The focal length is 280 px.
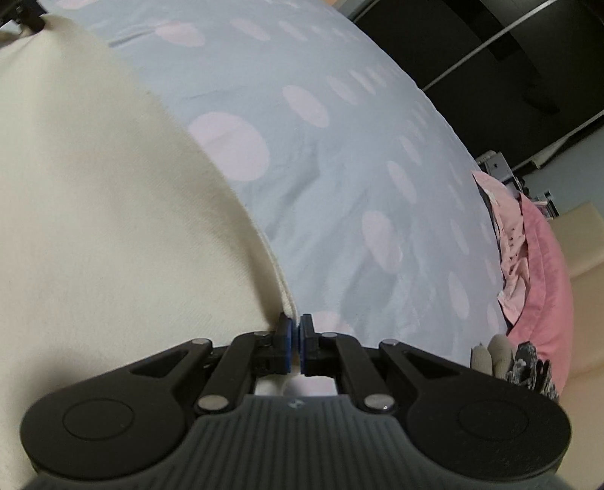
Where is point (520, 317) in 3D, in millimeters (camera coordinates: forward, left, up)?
(478, -505, -141)

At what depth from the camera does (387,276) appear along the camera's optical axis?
26.6 centimetres

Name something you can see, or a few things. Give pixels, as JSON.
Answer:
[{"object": "pink pillow", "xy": [544, 279]}]

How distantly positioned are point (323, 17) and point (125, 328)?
0.98 meters

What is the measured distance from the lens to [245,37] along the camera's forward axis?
31.0 cm

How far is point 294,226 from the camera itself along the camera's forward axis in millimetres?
219

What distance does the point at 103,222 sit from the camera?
11.7cm

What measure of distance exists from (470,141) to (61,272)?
2251mm

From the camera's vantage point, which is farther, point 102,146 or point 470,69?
point 470,69

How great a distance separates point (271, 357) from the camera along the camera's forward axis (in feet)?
0.30

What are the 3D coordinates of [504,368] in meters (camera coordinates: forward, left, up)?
(0.262, -0.261, -0.142)

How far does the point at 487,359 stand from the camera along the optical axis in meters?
0.30

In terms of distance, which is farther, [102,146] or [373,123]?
[373,123]

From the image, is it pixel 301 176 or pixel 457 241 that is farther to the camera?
pixel 457 241

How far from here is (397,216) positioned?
329 mm

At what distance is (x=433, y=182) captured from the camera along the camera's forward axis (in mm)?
483

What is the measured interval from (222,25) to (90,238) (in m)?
0.37

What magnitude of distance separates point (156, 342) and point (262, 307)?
59 millimetres
